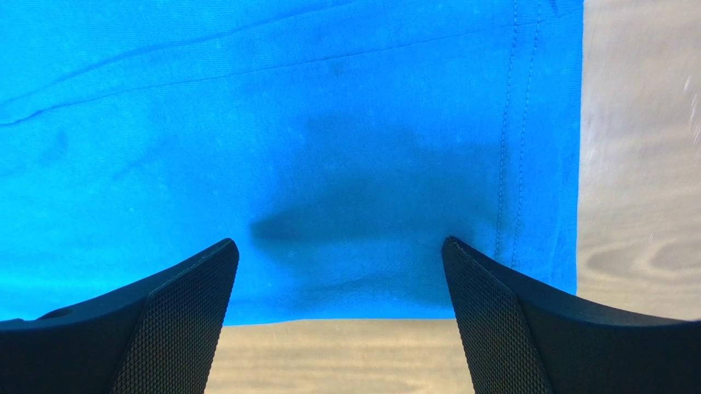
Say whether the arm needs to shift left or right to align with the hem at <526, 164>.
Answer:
Right.
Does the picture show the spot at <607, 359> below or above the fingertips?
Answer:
Below.
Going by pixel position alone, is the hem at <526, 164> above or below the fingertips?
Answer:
Above.
